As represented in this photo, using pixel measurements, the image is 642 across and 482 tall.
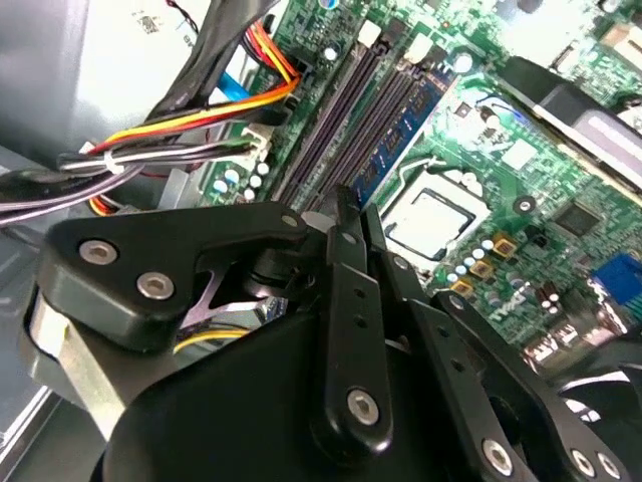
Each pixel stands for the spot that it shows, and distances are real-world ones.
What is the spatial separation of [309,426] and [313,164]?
0.512 feet

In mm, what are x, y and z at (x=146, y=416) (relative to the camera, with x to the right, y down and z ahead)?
(-25, 25, 56)

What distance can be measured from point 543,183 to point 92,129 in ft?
0.837

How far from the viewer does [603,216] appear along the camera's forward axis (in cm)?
21.5

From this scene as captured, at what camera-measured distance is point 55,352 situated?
0.077 metres

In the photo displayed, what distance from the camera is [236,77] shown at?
7.83 inches

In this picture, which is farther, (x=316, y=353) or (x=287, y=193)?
(x=287, y=193)

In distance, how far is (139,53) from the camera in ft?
0.678

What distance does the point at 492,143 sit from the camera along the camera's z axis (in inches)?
7.78

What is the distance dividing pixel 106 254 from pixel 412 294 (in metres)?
0.080

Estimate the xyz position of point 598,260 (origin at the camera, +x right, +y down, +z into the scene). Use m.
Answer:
(0.164, 0.013, 0.231)

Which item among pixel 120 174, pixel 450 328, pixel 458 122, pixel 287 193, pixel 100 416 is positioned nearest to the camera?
pixel 100 416

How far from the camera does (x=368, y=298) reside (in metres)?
0.095

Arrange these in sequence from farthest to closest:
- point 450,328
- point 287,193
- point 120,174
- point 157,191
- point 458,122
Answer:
point 157,191
point 287,193
point 458,122
point 120,174
point 450,328

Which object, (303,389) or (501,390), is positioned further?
(501,390)

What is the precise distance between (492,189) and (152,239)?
0.183 metres

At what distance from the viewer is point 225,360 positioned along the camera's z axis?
0.230 ft

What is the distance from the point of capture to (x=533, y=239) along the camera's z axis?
222mm

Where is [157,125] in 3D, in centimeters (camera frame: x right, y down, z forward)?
(-6.2, -4.3, 15.2)

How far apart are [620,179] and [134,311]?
0.489 ft

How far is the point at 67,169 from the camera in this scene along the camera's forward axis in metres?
0.159

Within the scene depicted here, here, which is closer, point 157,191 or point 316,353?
point 316,353

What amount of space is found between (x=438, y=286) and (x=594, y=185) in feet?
0.329
